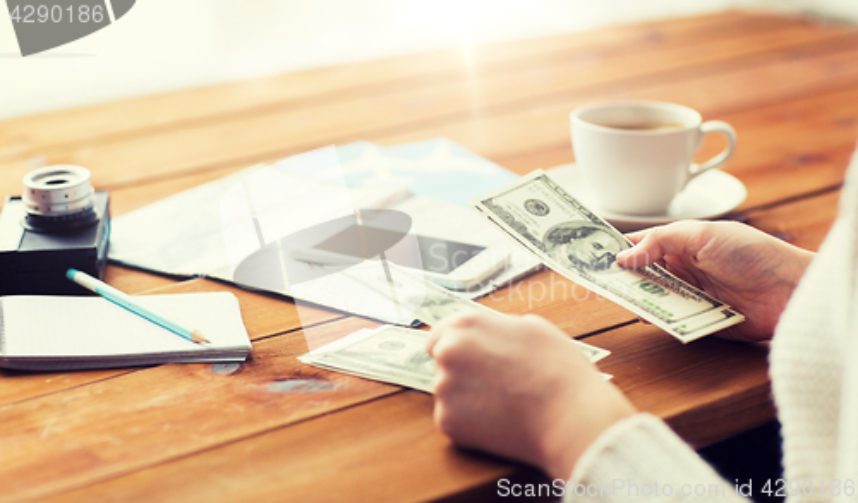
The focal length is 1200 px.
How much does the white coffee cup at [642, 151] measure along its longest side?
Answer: Maybe 108mm.
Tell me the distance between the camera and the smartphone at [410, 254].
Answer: Somewhere near 754mm.
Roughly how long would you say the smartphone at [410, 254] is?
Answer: Looks like 135mm.
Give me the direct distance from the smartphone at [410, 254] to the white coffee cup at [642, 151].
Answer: Close to 175mm.
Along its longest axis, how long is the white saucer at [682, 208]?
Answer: Best guess, 140mm.
